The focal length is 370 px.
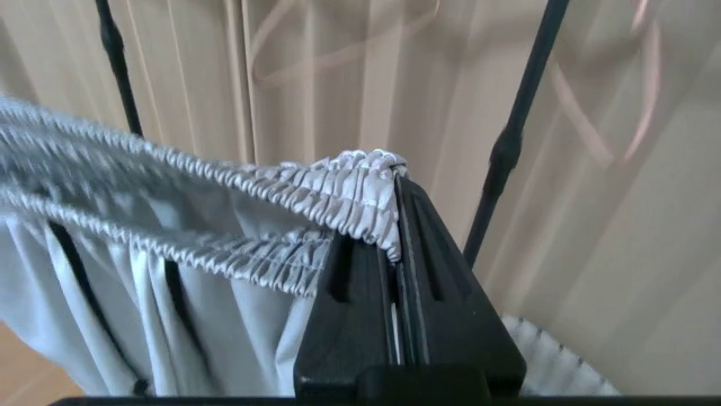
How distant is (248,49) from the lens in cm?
74.8

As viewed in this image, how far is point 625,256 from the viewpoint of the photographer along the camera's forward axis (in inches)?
28.74

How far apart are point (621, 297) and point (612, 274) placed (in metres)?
0.070

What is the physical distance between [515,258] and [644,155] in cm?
31.9

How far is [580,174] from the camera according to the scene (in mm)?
668

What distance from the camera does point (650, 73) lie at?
21.80 inches

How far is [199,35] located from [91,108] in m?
0.535

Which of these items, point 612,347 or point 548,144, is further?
point 612,347

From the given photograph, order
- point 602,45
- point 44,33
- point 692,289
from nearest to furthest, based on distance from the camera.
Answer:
point 602,45, point 692,289, point 44,33

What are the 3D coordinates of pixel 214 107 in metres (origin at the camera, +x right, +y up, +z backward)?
(-0.359, 0.235, -0.898)

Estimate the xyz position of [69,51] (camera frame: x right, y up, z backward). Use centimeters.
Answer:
(-78.5, 40.9, -96.8)

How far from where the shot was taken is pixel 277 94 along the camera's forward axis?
0.830 metres

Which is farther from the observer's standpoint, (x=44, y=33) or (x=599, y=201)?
(x=44, y=33)

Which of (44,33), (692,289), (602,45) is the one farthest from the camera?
(44,33)

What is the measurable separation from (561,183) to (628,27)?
0.271m

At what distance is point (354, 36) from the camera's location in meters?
0.681

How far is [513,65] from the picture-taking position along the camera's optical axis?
0.602 meters

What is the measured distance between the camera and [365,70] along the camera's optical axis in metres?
0.723

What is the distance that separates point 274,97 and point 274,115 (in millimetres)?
44

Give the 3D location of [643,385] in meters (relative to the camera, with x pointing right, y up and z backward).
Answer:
(0.688, -0.442, -0.872)

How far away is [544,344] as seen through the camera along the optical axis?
0.644 m

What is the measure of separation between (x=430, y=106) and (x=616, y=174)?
35.4cm

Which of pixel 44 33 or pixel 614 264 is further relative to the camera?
pixel 44 33
